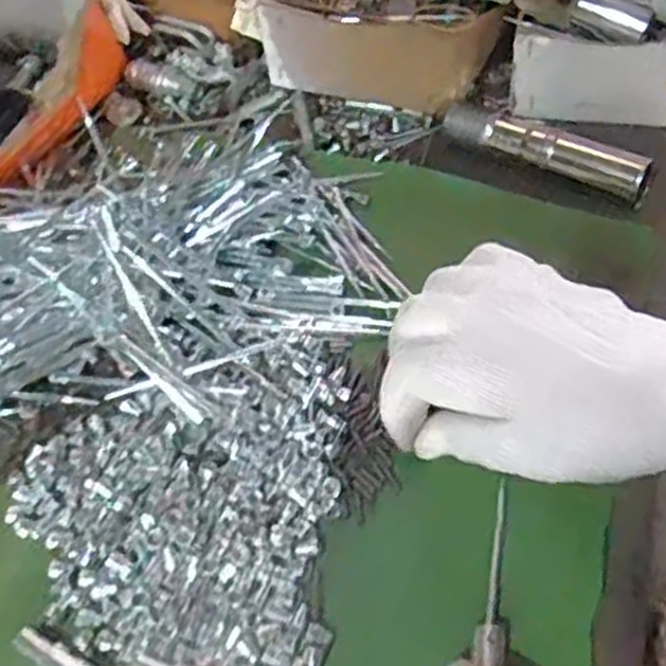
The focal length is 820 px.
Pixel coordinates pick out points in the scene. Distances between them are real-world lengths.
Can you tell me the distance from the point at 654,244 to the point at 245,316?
0.214 m

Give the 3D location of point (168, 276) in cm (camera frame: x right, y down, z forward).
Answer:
(-7.6, -2.8, 40.5)

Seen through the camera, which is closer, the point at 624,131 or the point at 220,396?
the point at 220,396

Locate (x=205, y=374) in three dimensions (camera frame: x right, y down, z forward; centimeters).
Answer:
(-5.6, 1.7, 39.3)

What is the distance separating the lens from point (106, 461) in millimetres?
378

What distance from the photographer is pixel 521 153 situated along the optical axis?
444 millimetres

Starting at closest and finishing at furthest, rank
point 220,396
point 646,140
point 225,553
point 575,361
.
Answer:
1. point 575,361
2. point 225,553
3. point 220,396
4. point 646,140

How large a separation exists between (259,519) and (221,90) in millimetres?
288

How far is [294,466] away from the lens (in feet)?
1.190

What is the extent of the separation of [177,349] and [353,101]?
0.195 metres

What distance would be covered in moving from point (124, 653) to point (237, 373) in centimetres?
11.7

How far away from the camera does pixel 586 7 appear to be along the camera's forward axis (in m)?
0.425

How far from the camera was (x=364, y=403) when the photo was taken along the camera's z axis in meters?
0.376

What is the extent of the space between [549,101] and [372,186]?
12.4 cm

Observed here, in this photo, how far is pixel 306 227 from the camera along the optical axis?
1.422 ft

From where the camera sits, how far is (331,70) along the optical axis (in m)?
0.479

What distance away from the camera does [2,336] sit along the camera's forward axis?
1.330 ft

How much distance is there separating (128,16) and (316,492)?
0.332 metres

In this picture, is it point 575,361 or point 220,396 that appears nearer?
point 575,361

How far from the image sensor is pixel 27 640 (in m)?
0.340

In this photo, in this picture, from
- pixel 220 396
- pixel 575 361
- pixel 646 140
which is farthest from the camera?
pixel 646 140

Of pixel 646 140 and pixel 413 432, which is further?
pixel 646 140

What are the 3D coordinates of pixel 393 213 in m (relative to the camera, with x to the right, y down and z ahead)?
(0.033, -0.065, 0.437)
